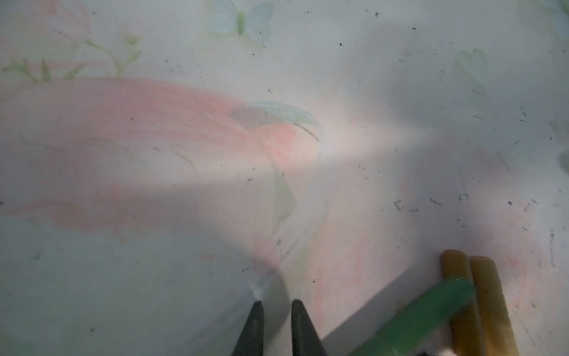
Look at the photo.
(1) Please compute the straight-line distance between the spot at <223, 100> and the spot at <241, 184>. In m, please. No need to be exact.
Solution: roughly 0.05m
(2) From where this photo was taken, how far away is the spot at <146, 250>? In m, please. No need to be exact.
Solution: roughly 0.09m
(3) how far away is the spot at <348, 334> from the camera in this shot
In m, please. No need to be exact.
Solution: roughly 0.11m
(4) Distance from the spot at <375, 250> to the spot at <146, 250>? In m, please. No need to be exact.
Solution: roughly 0.12m
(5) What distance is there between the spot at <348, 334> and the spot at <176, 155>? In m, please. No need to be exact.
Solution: roughly 0.13m
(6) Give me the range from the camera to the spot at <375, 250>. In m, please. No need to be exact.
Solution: roughly 0.12m
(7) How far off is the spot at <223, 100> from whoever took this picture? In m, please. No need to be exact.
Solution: roughly 0.11m
